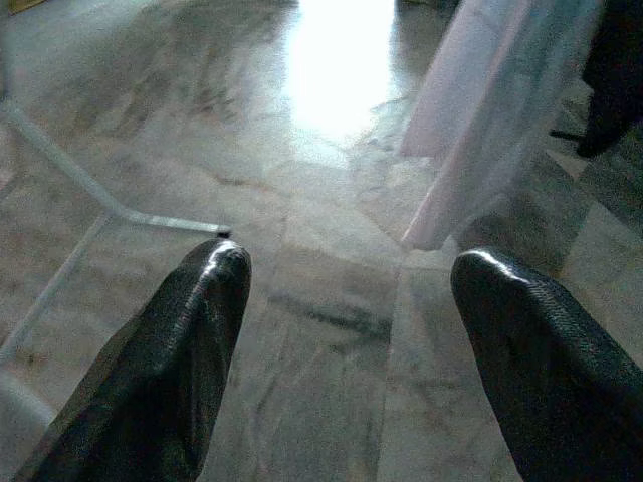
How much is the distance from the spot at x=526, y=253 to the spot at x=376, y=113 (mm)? About 602 mm apart.
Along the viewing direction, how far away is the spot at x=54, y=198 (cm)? Looks like 95.2 cm.
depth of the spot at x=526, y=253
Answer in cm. Around 96.6 cm.
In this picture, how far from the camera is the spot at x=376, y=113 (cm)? I'd estimate 124.8 cm.
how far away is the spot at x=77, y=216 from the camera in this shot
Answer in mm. Approximately 928 mm.
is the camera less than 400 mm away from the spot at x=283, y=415 no
